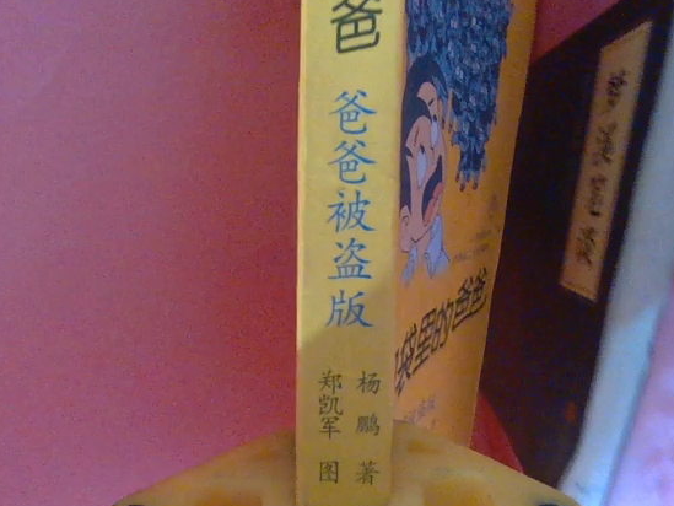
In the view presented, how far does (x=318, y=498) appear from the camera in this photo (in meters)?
0.061

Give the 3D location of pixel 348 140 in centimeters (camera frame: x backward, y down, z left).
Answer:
(-6.0, -1.4, -0.1)

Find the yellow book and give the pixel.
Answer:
(348, 219)

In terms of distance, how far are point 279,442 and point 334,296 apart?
33 mm

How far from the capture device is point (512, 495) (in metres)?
0.063

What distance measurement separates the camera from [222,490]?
66 millimetres

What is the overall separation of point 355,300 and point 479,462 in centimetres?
3.4

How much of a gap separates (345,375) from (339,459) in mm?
10

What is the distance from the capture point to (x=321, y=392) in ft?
0.199

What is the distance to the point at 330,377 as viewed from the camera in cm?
6.1

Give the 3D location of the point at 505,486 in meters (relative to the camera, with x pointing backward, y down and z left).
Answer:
(-0.064, 0.032, -0.023)

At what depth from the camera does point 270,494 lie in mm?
66

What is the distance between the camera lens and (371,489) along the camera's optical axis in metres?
0.059

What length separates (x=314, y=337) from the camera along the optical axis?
6.1 cm

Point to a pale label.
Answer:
(587, 195)
